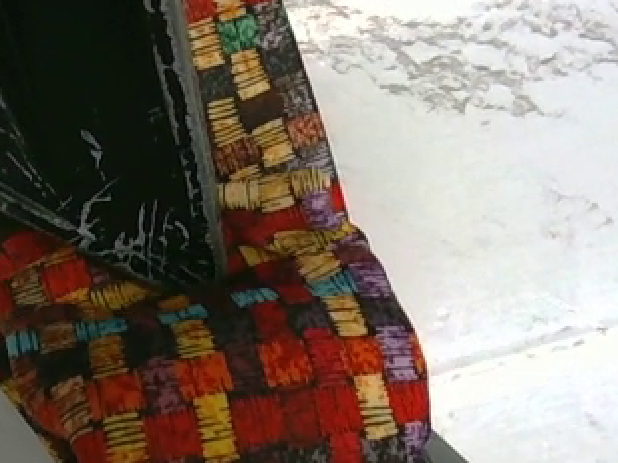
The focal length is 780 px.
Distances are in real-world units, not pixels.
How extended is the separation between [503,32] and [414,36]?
1.8 cm

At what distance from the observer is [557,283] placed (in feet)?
0.53

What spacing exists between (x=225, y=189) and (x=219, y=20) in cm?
2.9

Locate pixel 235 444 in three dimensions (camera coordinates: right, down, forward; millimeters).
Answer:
(-10, 30, 107)

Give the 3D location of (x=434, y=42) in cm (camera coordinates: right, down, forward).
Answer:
(2.4, -3.6, 15.9)

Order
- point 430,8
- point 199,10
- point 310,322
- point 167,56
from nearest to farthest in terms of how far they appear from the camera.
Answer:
point 167,56
point 310,322
point 199,10
point 430,8

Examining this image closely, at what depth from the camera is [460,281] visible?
161mm

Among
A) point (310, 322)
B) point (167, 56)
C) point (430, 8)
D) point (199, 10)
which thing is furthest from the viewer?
point (430, 8)

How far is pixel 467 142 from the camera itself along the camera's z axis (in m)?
0.16

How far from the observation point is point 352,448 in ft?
0.36

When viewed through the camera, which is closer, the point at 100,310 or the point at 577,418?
the point at 100,310

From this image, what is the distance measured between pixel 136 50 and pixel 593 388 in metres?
0.12

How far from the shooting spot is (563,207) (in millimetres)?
162

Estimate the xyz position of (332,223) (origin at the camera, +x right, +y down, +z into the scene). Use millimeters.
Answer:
(4, -1, 135)

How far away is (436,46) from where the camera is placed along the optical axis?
0.520ft

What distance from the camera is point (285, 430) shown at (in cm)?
10.9

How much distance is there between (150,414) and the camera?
107 millimetres

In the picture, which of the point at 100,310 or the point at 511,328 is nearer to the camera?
the point at 100,310

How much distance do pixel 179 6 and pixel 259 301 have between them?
0.05 metres

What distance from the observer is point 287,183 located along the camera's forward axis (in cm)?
13.6

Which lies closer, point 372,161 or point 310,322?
point 310,322
